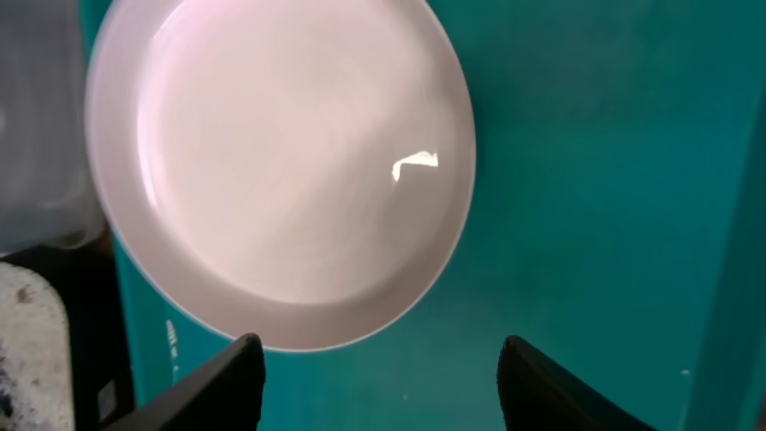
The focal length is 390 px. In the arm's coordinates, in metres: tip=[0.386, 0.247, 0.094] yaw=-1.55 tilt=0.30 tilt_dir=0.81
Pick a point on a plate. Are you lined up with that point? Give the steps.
Plate: at (280, 117)
Going straight down, the gripper lands at: (418, 259)
Offset right in the image ≈ -0.066 m
Offset up in the image ≈ 0.059 m
Image right, in the arm's axes = (cos(yaw), sin(yaw)) = (cos(-1.55), sin(-1.55)) = (0.021, -1.000)
Image up, in the arm's axes = (-sin(yaw), cos(yaw)) = (1.000, 0.021)
Move = offset right × image right + offset up × image up = -0.066 × (0.021, -1.000) + 0.059 × (1.000, 0.021) = (0.058, 0.067) m
Target = tip + move = (0.386, 0.247) + (0.058, 0.067) = (0.444, 0.314) m
Length of the move = √(0.058² + 0.067²) = 0.089 m
Lined up (within 0.02 m)? 0.089 ≥ 0.02, so no
